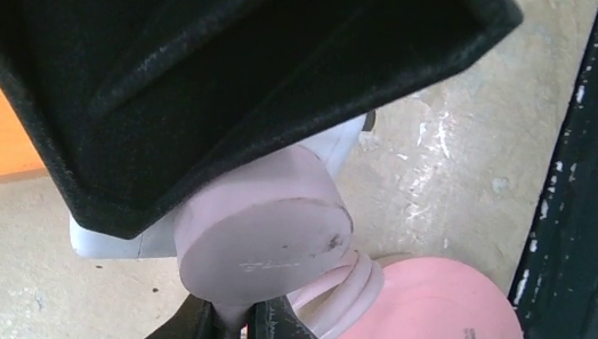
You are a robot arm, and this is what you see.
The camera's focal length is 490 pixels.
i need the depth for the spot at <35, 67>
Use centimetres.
6.2 cm

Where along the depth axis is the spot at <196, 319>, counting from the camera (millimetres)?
104 mm

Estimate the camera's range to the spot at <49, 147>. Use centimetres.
7.3 cm

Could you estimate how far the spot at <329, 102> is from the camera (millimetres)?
68 mm

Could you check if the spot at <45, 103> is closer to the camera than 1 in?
No

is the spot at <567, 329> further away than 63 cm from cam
No

